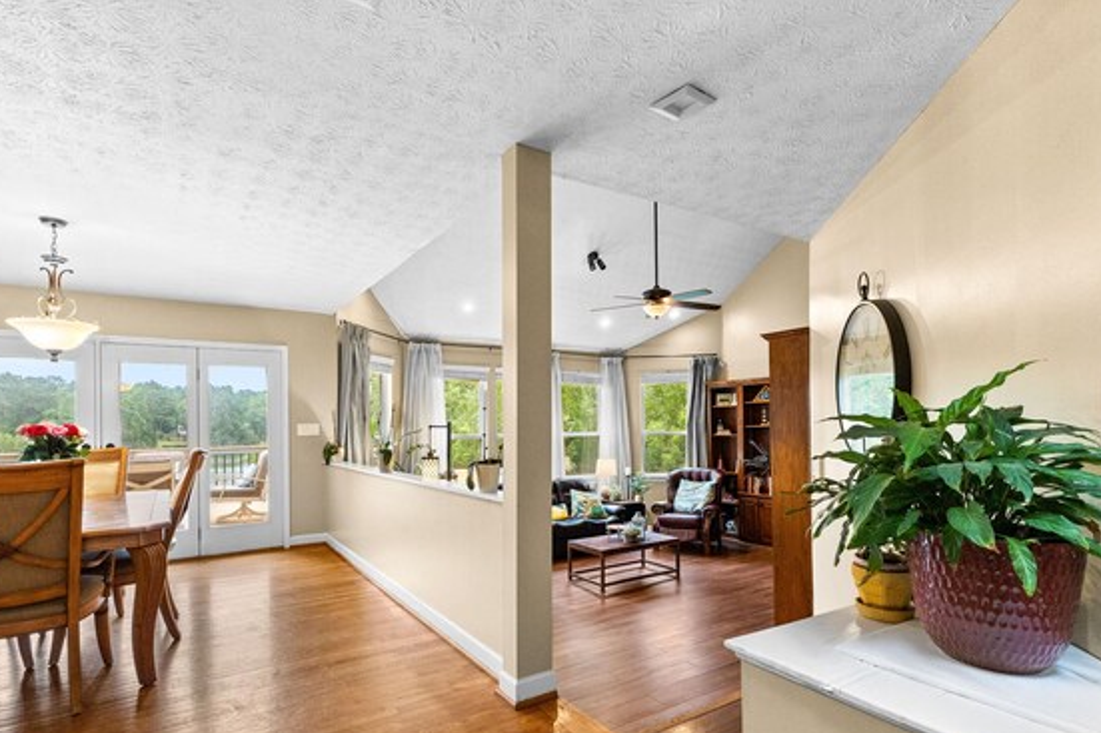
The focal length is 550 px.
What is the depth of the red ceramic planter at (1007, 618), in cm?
115.1
